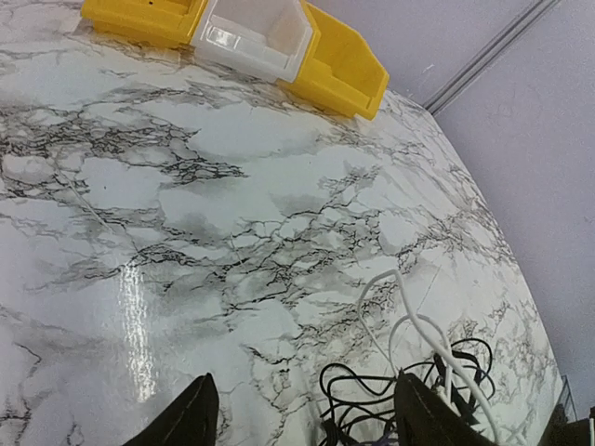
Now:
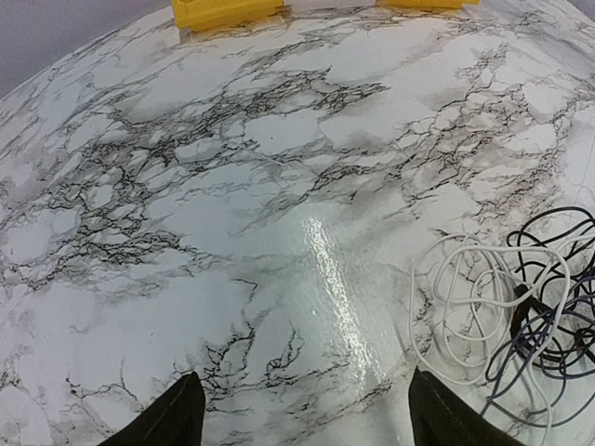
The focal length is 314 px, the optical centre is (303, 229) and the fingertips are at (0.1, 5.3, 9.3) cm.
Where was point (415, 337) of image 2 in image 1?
out of view
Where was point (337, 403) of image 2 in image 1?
out of view
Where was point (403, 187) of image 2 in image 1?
[225, 292]
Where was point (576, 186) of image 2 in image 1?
[405, 323]
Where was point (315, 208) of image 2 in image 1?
[124, 289]
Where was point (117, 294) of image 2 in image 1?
out of view
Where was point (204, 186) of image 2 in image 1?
[16, 216]
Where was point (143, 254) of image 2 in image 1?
out of view
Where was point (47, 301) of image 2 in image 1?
out of view
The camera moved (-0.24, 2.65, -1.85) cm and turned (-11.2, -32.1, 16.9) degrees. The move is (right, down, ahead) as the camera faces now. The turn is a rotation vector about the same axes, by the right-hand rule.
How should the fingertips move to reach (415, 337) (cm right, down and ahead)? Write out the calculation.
Match in image 1: out of view, so can't triangulate
Estimated depth ~ 16.1 cm
Right of the camera ~ 6.2 cm
Down from the camera ~ 6.0 cm
Offset = (right, down, depth) - fingertips = (6.2, 6.0, 16.1) - (0.1, 5.3, 9.3) = (6.1, 0.7, 6.8) cm
Would the fingertips close on that exact spot? no
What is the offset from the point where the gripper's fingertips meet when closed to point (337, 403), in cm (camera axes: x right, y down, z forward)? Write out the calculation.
Match in image 1: out of view, so can't triangulate
Estimated depth ~ 15.0 cm
Right of the camera ~ 1.8 cm
Down from the camera ~ 9.3 cm
Offset = (right, down, depth) - fingertips = (1.8, 9.3, 15.0) - (0.1, 5.3, 9.3) = (1.7, 4.0, 5.7) cm
Would the fingertips close on that exact spot? no
